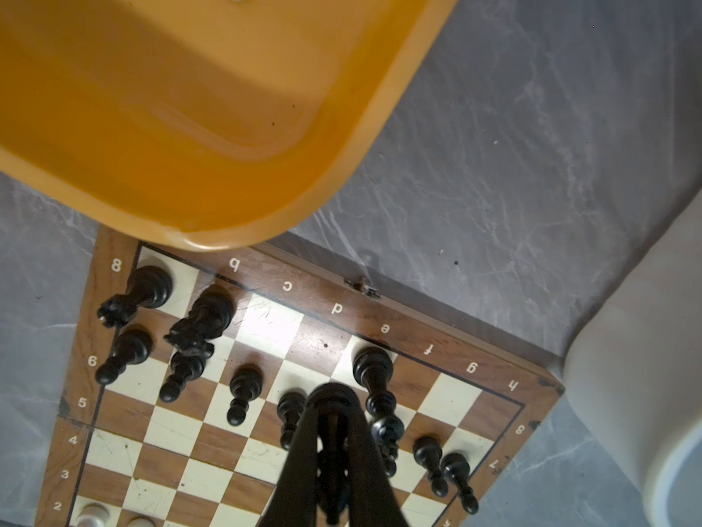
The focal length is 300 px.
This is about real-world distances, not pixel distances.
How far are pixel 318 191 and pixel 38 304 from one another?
171 mm

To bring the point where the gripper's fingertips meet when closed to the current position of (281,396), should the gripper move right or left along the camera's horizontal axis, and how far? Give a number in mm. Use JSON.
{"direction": "left", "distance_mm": 30}

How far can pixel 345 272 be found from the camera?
0.150 meters

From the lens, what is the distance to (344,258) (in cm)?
14.8

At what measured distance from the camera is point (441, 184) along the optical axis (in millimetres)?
142

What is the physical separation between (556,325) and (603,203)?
64 mm

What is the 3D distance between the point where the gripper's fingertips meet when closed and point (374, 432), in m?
0.039

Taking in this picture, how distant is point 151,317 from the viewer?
0.134 meters

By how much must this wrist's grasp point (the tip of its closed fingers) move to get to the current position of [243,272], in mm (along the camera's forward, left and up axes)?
(35, 42, 44)

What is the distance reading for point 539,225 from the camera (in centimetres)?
15.3

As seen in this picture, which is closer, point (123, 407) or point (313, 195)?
point (313, 195)

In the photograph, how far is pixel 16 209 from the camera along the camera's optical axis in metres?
0.127

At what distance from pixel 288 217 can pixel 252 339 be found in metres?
0.087

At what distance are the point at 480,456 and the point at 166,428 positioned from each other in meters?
0.175

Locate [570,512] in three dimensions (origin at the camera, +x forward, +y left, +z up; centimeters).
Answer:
(22.3, -15.4, -16.4)

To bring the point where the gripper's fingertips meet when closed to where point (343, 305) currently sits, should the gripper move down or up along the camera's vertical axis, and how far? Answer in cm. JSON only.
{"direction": "up", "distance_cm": 3.0}

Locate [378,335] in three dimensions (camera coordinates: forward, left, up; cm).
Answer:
(14.7, -1.3, -3.3)

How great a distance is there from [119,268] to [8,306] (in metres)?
0.077

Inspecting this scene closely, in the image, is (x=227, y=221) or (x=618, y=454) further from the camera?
(x=618, y=454)

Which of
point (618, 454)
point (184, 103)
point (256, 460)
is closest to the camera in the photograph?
point (184, 103)

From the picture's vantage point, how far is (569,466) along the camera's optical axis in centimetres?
20.8

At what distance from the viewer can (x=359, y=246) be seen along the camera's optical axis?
14.7 centimetres

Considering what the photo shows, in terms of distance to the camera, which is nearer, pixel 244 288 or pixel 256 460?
pixel 244 288

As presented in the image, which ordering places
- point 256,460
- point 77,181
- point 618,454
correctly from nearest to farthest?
point 77,181 → point 618,454 → point 256,460

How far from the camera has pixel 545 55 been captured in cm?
12.9

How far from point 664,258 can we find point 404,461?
161mm

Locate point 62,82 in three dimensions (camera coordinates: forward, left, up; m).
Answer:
(0.102, 0.108, 0.063)
